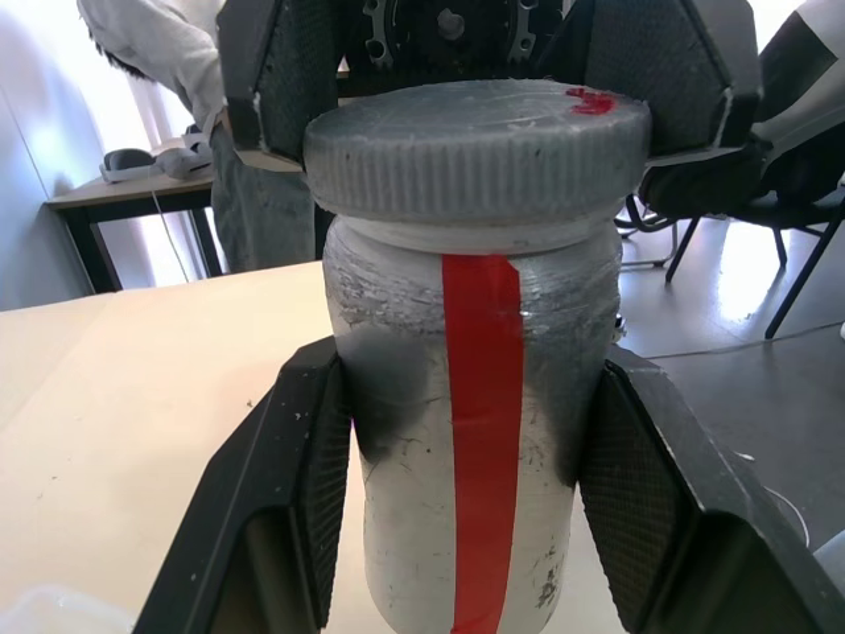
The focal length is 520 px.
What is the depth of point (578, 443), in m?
0.083
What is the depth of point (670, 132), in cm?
6.4
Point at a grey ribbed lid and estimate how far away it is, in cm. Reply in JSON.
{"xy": [499, 151], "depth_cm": 5.6}
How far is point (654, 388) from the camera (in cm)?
7.3
